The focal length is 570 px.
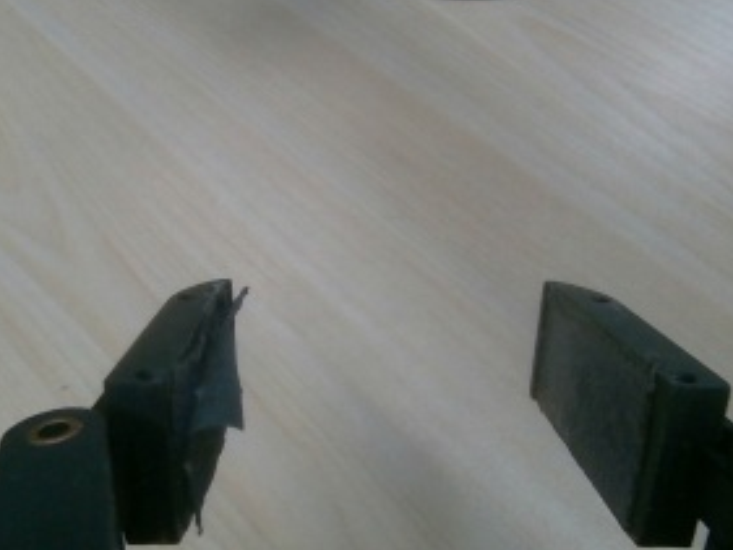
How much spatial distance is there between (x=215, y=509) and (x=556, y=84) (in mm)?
190

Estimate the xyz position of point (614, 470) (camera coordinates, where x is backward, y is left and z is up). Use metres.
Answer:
(-0.079, -0.034, -0.027)

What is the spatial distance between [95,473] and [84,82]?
19.1 centimetres

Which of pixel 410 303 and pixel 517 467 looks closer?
pixel 517 467

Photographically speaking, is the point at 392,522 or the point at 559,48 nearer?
the point at 392,522

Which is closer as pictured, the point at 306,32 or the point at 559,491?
the point at 559,491

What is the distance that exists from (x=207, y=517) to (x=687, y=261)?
162mm

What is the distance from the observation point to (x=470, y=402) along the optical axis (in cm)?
15.7

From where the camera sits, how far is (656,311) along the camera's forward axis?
0.176m

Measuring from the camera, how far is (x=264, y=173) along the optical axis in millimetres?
190

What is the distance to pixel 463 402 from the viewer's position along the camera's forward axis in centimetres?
15.7

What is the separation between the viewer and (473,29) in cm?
23.3

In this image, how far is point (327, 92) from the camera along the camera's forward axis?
0.211 metres

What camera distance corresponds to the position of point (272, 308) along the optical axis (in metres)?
0.166

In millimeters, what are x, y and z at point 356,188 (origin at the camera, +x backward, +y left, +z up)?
(-190, 4, 29)

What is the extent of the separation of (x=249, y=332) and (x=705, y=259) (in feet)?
0.476

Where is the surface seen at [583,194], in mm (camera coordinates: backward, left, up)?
(-195, -72, 27)

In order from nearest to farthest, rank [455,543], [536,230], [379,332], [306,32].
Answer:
[455,543] → [379,332] → [536,230] → [306,32]

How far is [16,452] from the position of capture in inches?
2.31

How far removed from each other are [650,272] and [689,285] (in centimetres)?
1.2

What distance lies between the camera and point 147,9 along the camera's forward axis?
8.92 inches

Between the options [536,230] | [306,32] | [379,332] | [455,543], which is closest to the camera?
[455,543]

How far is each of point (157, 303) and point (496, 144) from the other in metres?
0.127
